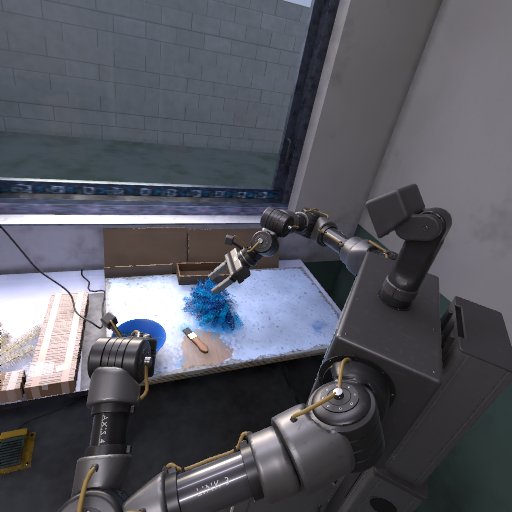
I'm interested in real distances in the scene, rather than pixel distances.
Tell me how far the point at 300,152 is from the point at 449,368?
1162mm

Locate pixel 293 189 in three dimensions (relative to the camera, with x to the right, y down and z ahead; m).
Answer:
(0.177, -0.315, 1.648)

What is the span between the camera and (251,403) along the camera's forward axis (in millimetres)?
1902

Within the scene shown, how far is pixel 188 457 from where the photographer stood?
160.5 centimetres

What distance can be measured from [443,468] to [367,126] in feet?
4.787

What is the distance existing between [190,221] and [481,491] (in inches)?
59.42

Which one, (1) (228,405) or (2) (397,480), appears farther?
(1) (228,405)

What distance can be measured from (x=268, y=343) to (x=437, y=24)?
4.547 feet

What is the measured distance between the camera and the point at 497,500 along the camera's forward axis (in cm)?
121.5

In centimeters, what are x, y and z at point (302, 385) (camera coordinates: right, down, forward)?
(27.6, 76.8, 206.6)

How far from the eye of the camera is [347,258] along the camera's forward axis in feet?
3.373

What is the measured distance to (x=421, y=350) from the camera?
1.936 ft

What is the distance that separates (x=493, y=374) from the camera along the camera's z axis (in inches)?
23.21

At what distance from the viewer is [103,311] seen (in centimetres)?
125.1

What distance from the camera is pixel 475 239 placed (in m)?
1.252

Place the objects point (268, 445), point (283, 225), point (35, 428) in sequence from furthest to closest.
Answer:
point (35, 428)
point (283, 225)
point (268, 445)

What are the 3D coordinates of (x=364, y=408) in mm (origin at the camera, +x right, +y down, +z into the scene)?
(156, 219, 500)

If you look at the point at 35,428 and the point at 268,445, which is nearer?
the point at 268,445

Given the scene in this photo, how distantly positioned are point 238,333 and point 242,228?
0.537 m

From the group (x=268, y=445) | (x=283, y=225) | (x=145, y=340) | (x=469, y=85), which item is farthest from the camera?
(x=469, y=85)

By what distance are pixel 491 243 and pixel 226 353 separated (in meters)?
0.981

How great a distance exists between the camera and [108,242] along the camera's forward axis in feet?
4.529

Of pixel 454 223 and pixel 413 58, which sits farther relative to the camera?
pixel 413 58
